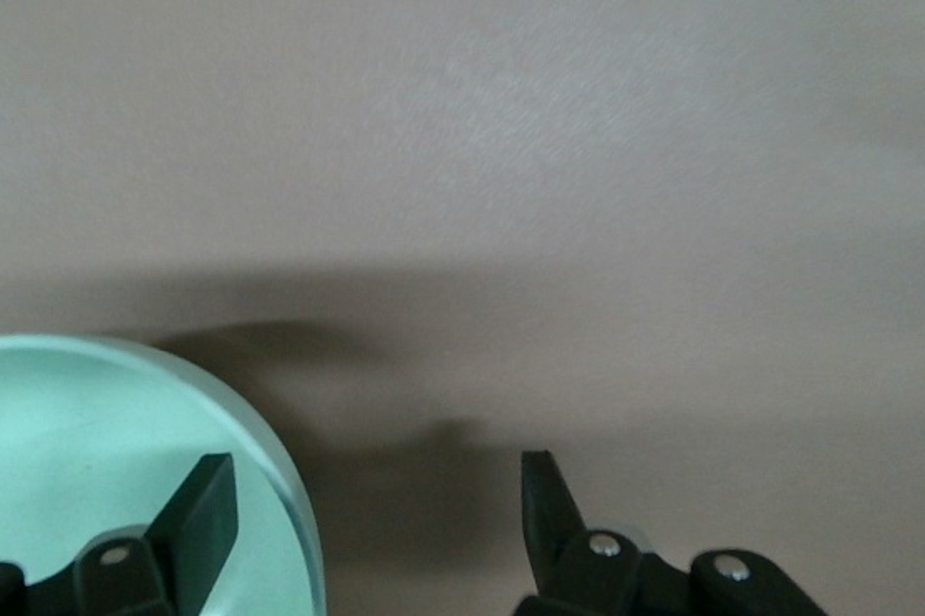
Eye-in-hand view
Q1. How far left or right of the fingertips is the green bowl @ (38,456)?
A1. 10.5 cm left.

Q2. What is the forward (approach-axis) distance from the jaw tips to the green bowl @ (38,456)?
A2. ~2.9 cm.

